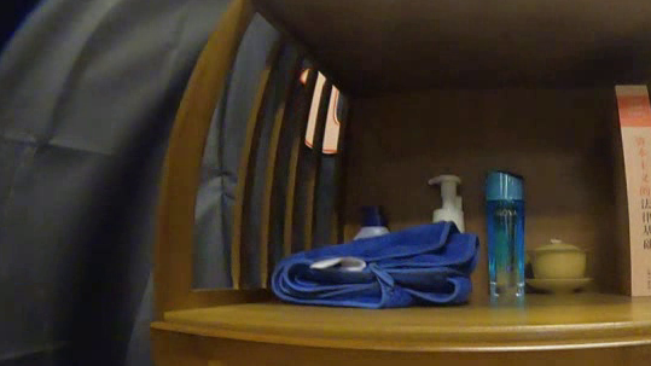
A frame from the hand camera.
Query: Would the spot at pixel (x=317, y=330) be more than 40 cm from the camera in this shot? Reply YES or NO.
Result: NO.
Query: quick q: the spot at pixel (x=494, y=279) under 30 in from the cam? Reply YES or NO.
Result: YES.
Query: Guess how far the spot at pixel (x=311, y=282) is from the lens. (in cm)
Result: Somewhere near 38.3 cm.
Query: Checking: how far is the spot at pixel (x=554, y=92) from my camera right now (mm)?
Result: 554 mm, roughly.
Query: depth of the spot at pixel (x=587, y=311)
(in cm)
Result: It's 22.3 cm away.
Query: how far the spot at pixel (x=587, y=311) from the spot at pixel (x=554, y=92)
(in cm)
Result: Estimated: 47.0 cm.
